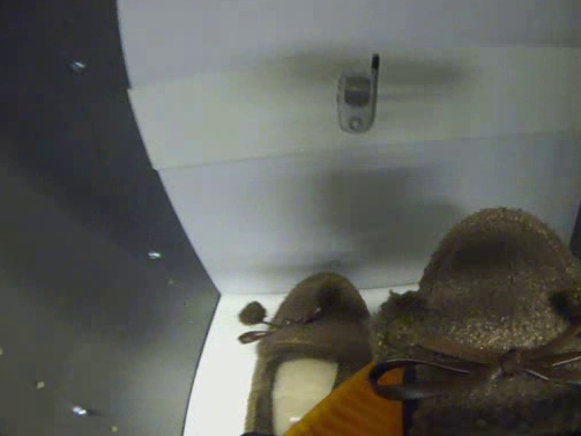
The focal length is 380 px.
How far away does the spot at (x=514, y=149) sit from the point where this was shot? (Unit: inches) Around 9.0 in
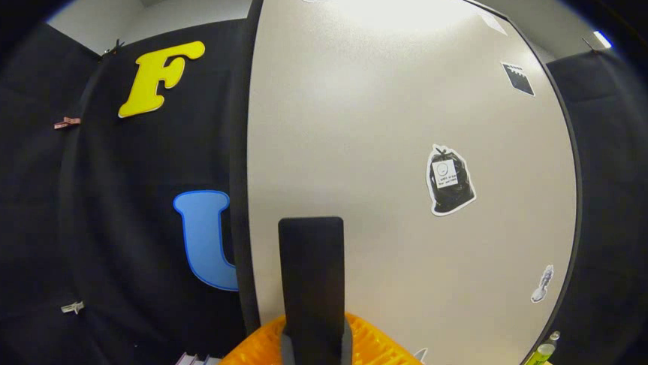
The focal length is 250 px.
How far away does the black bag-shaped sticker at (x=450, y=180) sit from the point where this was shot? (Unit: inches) Around 6.5 in
